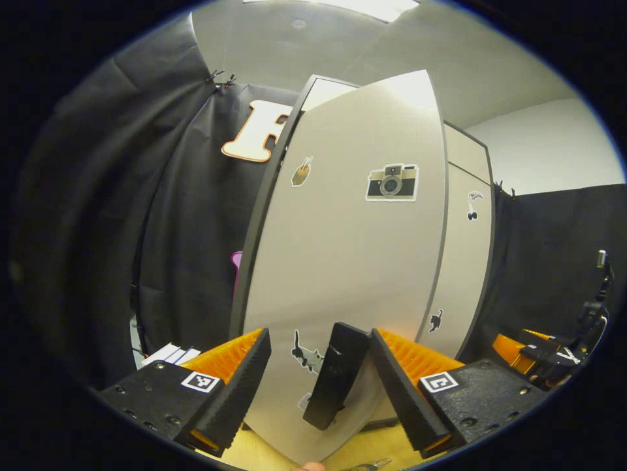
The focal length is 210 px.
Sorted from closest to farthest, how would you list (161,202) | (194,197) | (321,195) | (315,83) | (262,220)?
(321,195) → (262,220) → (315,83) → (161,202) → (194,197)

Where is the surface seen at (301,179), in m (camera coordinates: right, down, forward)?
(-0.015, -0.078, 0.248)

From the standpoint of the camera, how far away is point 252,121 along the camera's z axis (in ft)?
1.887

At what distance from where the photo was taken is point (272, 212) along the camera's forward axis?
0.271m

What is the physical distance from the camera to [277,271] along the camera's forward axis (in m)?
0.234

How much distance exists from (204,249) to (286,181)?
42.4cm

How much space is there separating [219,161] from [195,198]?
0.478 ft

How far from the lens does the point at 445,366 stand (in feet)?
0.232

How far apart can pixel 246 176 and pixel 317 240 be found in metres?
0.460

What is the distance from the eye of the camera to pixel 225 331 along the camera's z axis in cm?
56.8

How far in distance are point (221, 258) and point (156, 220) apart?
23.9 cm

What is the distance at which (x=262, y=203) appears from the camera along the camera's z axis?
0.277 metres

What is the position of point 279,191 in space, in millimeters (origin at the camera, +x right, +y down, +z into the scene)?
(-47, -68, 274)

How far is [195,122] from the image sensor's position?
1.697ft

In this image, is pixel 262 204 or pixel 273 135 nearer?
pixel 262 204

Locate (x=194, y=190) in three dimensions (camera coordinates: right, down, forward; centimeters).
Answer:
(-35.5, -15.4, 53.9)

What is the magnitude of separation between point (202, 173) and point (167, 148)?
152 mm

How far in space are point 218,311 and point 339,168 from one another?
23.23 inches

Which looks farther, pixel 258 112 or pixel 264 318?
pixel 258 112

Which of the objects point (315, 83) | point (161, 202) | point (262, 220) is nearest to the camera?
point (262, 220)

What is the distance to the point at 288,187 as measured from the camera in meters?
0.262

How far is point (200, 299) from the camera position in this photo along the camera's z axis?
21.77 inches
